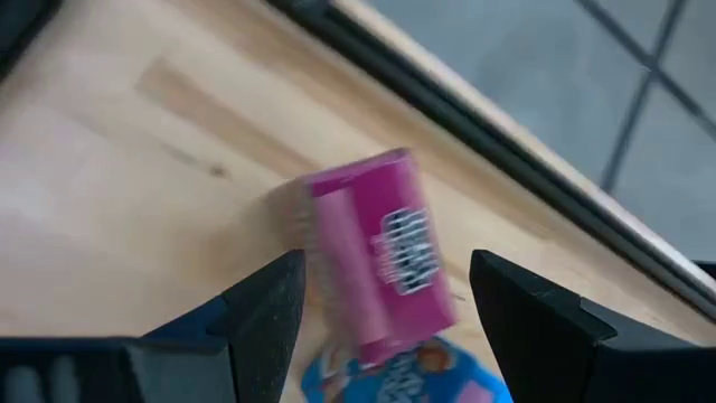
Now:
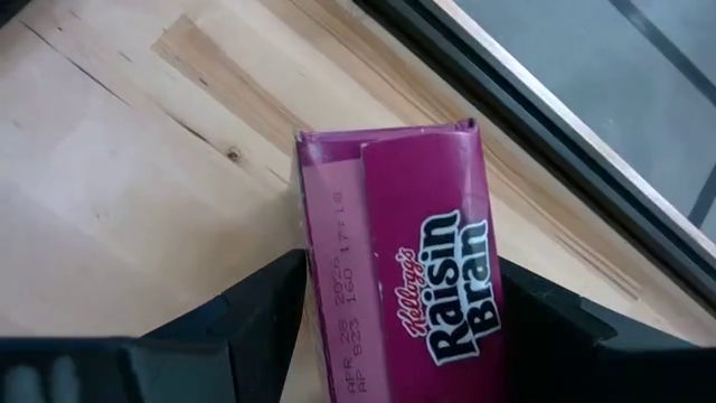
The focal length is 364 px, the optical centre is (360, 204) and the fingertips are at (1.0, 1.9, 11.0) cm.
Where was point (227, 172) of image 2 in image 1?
[216, 187]
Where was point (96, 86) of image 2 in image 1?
[90, 128]
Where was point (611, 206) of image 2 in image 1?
[531, 182]
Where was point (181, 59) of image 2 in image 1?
[164, 97]
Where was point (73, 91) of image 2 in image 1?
[69, 134]
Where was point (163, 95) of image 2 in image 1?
[152, 128]
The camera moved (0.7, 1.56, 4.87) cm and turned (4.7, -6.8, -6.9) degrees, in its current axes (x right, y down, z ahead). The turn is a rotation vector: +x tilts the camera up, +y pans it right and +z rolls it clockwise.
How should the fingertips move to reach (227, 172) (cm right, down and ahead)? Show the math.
In image 1: (216, 187)
Lens distortion: small
With the camera's turn undone = (216, 187) rotated by (-4.7, 6.8, 6.9) degrees = (265, 203)
Shift in x = 265 − 227 = 38 px
Pixels from centre = 265 − 360 = -95 px
Depth = (focal length × move right − pixels from centre × move ahead) / shift = (364 × 0.7 − (-95) × 4.87) / 38 = (254.8 − (-462.65)) / 38 = 717.45 / 38 = 18.9 cm
Right of the camera = (x − centre x) × depth / focal length = (227 − 360) × 18.9 / 364 = -6.9 cm
Down from the camera = (y − centre y) × depth / focal length = (172 − 204) × 18.9 / 364 = -1.7 cm
From the fingertips = (right, down, depth) − fingertips = (-6.9, -1.7, 18.9) − (1.0, 1.9, 11.0) = (-7.9, -3.6, 7.9) cm
Between the fingers? no
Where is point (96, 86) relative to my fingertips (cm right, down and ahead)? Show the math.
In image 1: (90, 128)
Lens distortion: small
With the camera's turn undone = (90, 128) rotated by (-4.7, 6.8, 6.9) degrees = (163, 137)
Shift in x = 163 − 96 = 67 px
Pixels from centre = 163 − 360 = -197 px
Depth = (focal length × move right − pixels from centre × move ahead) / shift = (364 × 0.7 − (-197) × 4.87) / 67 = (254.8 − (-959.39)) / 67 = 1214.19 / 67 = 18.1 cm
Right of the camera ≈ -13.3 cm
Down from the camera ≈ -6.0 cm
From the fingertips = (right, down, depth) − fingertips = (-13.3, -6.0, 18.1) − (1.0, 1.9, 11.0) = (-14.3, -7.9, 7.1) cm
Between the fingers? no
